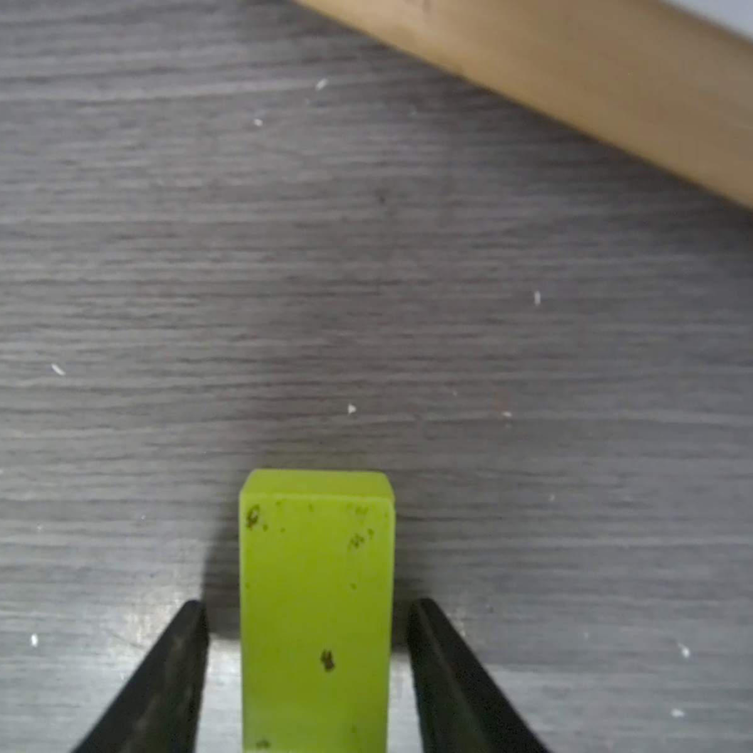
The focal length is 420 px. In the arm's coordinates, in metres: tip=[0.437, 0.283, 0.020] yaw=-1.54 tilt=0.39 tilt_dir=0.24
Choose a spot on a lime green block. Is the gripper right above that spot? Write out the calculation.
Lime green block: at (318, 519)
Spot straight below the gripper: (320, 620)
Gap right in the image ≈ 0.001 m
Gap up in the image ≈ 0.029 m
Image right, in the arm's axes = (cos(yaw), sin(yaw)) = (cos(-1.54), sin(-1.54)) = (0.031, -1.000)
Image up, in the arm's axes = (-sin(yaw), cos(yaw)) = (1.000, 0.031)
Move = gap right · image right + gap up · image up = 0.001 · (0.031, -1.000) + 0.029 · (1.000, 0.031) = (0.029, 0.000) m
New position = tip + move = (0.437, 0.283) + (0.029, 0.000) = (0.466, 0.283) m
Distance to move = √(0.029² + 0.000²) = 0.029 m
Lined up (within 0.02 m)? 0.029 ≥ 0.02, so no
